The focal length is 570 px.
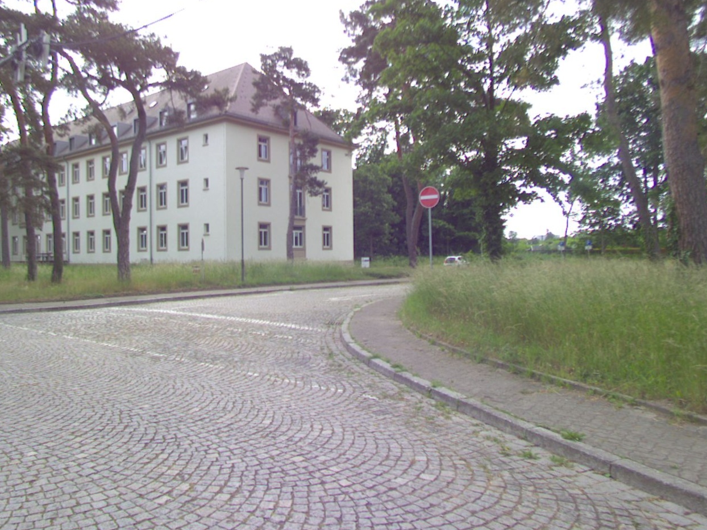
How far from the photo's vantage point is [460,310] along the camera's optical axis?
33.4 ft

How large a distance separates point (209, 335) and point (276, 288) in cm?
1444

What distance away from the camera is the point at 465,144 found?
66.4 feet

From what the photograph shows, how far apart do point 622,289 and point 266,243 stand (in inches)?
1670

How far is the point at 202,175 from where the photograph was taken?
43708 mm

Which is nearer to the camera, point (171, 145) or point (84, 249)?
point (171, 145)

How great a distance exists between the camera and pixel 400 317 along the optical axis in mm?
13325

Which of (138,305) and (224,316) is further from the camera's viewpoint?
(138,305)

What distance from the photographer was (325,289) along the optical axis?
26.4 metres

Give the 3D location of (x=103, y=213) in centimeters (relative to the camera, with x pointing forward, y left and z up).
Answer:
(5227, 2418, 478)

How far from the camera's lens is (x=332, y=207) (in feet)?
174

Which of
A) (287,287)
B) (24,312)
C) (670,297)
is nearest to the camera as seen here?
(670,297)

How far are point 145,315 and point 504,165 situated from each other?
1172cm

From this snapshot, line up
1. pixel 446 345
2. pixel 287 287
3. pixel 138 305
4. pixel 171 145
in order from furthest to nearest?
pixel 171 145, pixel 287 287, pixel 138 305, pixel 446 345

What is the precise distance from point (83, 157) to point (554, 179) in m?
48.6

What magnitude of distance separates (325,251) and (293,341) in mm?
41764

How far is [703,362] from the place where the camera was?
6042mm

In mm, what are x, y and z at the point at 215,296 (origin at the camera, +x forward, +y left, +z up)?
(22011, 5462, -1226)

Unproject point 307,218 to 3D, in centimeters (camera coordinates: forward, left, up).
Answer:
(5004, 417, 402)

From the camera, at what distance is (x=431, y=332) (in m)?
10.3

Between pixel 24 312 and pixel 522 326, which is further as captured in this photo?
pixel 24 312

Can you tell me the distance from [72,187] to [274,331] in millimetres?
52447

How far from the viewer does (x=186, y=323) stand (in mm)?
12893
